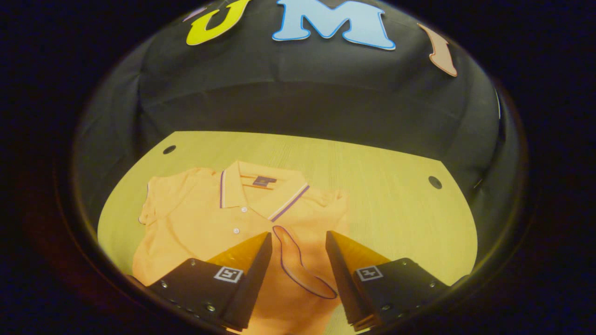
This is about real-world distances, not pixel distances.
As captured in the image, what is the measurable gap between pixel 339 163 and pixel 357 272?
323 millimetres

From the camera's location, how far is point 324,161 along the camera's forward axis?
0.372m

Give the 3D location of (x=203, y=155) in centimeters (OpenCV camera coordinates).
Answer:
(-25.8, -5.0, 34.4)

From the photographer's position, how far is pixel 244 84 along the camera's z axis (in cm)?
37.8

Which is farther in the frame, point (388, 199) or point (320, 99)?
point (320, 99)

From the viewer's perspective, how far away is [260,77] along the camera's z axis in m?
0.359

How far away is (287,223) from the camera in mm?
220

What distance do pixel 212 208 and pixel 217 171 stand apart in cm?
11.5

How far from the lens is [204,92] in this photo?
1.324 feet

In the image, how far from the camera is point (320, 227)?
0.718ft

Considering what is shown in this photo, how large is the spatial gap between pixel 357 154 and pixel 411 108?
26.0 centimetres

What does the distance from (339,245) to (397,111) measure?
453 mm

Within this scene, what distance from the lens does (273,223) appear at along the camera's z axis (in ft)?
0.709

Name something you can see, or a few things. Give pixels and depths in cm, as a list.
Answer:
- shirt [209,218]: 19.8 cm
- table [382,186]: 30.6 cm

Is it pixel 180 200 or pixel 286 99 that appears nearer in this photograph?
pixel 180 200

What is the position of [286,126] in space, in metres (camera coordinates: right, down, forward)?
(-0.039, -0.164, 0.462)

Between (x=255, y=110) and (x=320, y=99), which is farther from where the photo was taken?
(x=255, y=110)

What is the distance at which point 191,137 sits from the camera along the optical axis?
0.429 m
